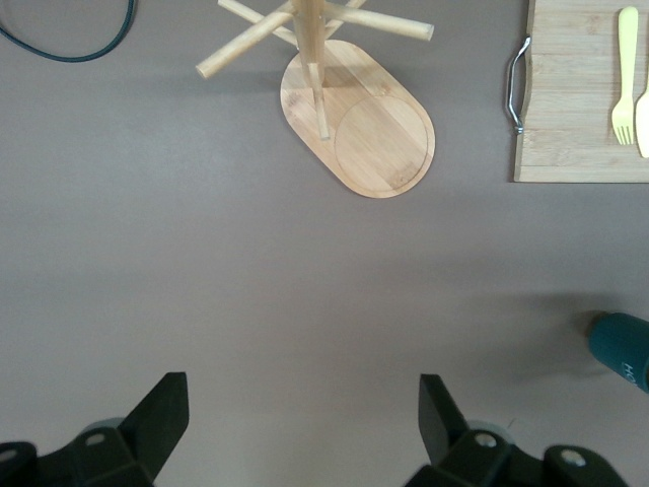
is the cup at (624, 348) behind pixel (309, 470) depth-wise
(1) No
(2) Yes
1

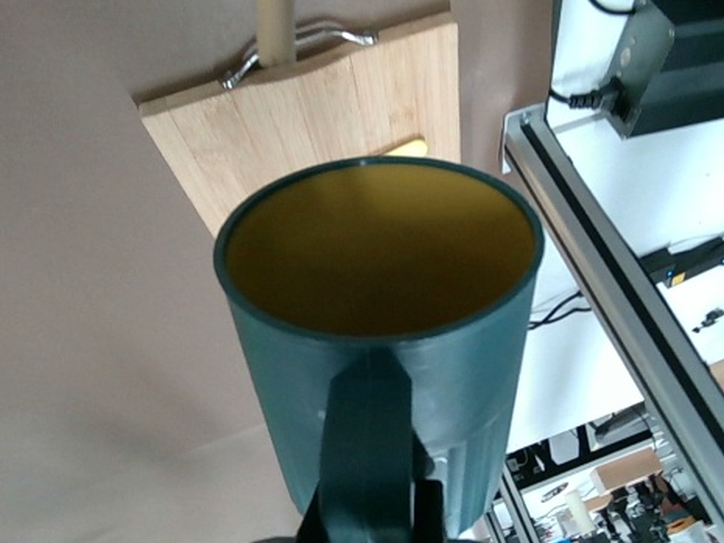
is the cup at (380, 318) behind pixel (279, 56) depth-wise
(1) No
(2) Yes
1

